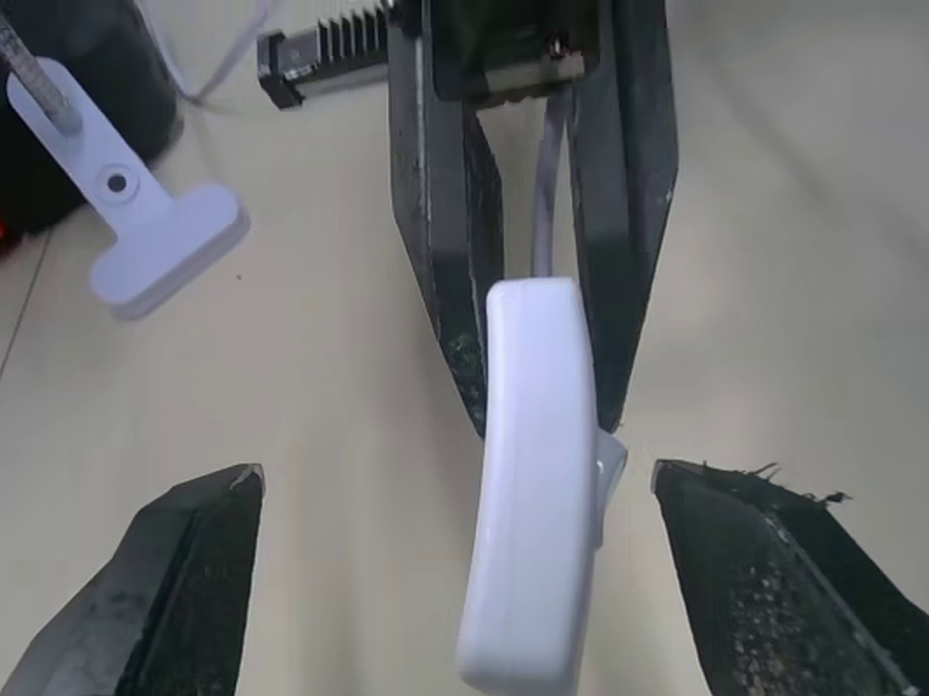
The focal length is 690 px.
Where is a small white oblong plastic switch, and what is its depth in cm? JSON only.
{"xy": [537, 537], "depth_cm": 8.2}
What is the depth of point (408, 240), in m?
0.111
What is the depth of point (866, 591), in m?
0.063
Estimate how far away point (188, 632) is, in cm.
6.9
